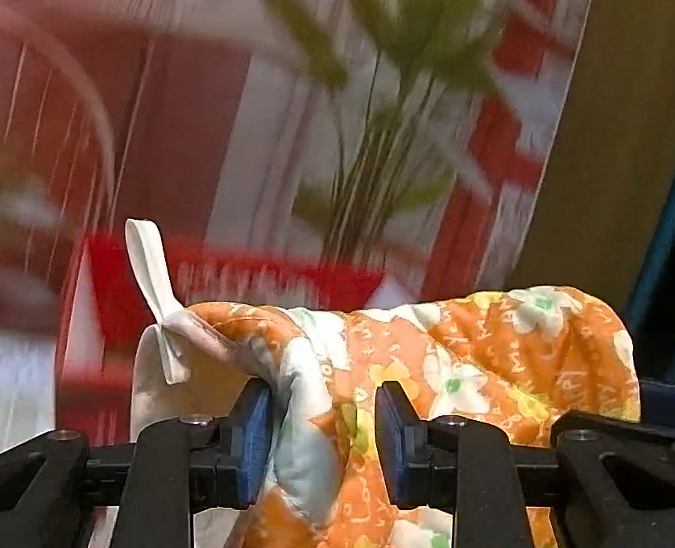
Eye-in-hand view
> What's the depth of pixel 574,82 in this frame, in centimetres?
66.7 centimetres
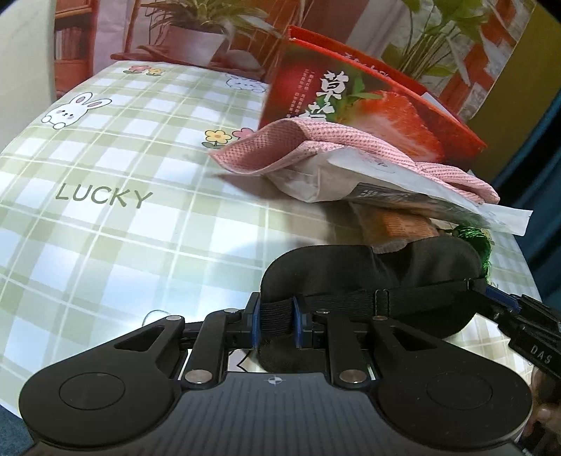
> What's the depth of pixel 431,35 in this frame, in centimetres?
38.0 centimetres
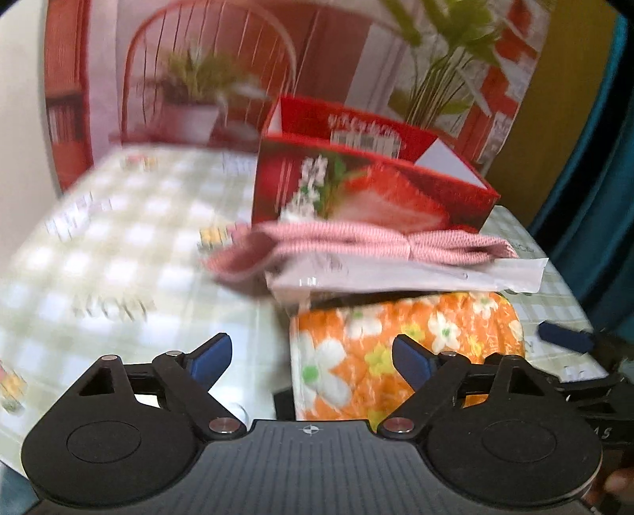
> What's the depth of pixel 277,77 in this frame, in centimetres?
49.9 centimetres
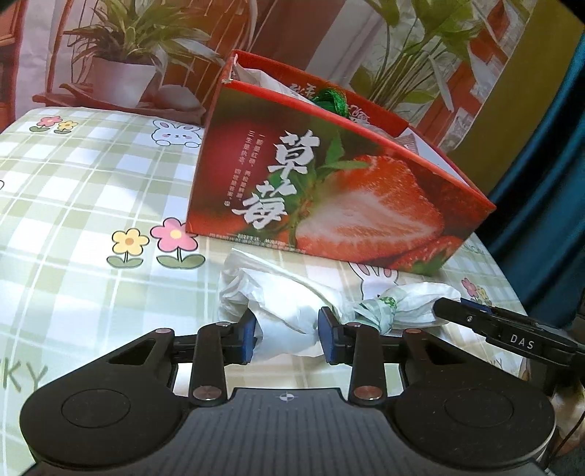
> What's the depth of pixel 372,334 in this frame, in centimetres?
9.0 centimetres
